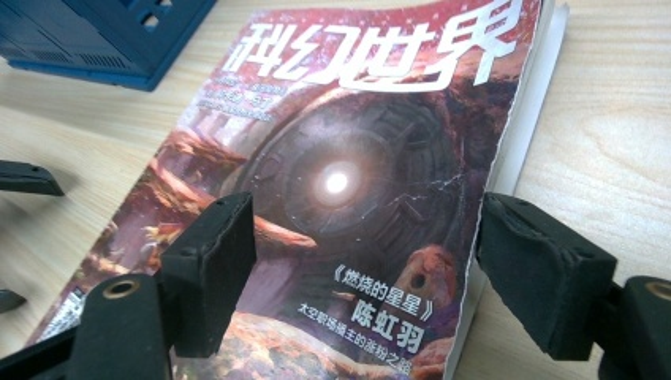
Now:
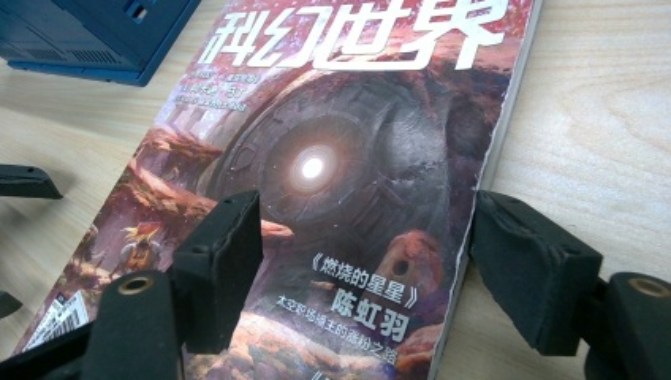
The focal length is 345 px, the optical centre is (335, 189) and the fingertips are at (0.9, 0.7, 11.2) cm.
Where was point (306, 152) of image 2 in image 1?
[331, 167]
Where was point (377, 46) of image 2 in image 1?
[402, 69]
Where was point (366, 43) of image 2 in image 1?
[392, 66]
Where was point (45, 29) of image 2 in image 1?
[57, 33]
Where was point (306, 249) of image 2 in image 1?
[328, 260]
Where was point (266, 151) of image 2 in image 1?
[291, 162]
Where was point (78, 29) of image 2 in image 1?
[92, 35]
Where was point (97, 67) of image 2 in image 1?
[104, 71]
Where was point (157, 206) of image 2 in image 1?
[179, 208]
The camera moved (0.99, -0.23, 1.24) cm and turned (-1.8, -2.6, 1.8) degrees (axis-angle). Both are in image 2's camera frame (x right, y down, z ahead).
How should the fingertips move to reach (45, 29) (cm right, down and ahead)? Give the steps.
In image 1: (57, 33)
Lens distortion: small
Without the rotation = (57, 33) rotated by (1.8, 2.6, -1.8) degrees = (74, 34)
Disparity in x = 74 - 45 = 29 px
Pixels from centre = 74 - 335 = -261 px
Depth = (focal length × move right - pixels from centre × move ahead) / disparity = (345 × 0.99 - (-261) × 1.24) / 29 = (341.55 - (-323.64)) / 29 = 665.19 / 29 = 22.9 cm
Right of the camera ≈ -19.4 cm
Down from the camera ≈ -10.8 cm
From the fingertips = (right, down, depth) - fingertips = (-19.4, -10.8, 22.9) - (0.9, 0.7, 11.2) = (-20.3, -11.5, 11.7) cm
Is that point where the fingertips would close? no
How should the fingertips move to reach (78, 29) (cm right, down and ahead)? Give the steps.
In image 1: (92, 35)
Lens distortion: small
Without the rotation = (92, 35) rotated by (1.8, 2.6, -1.8) degrees = (107, 34)
Disparity in x = 107 - 78 = 29 px
Pixels from centre = 107 - 335 = -228 px
Depth = (focal length × move right - pixels from centre × move ahead) / disparity = (345 × 0.99 - (-228) × 1.24) / 29 = (341.55 - (-282.72)) / 29 = 624.27 / 29 = 21.5 cm
Right of the camera ≈ -16.1 cm
Down from the camera ≈ -10.2 cm
From the fingertips = (right, down, depth) - fingertips = (-16.1, -10.2, 21.5) - (0.9, 0.7, 11.2) = (-17.0, -10.9, 10.3) cm
Is that point where the fingertips would close? no
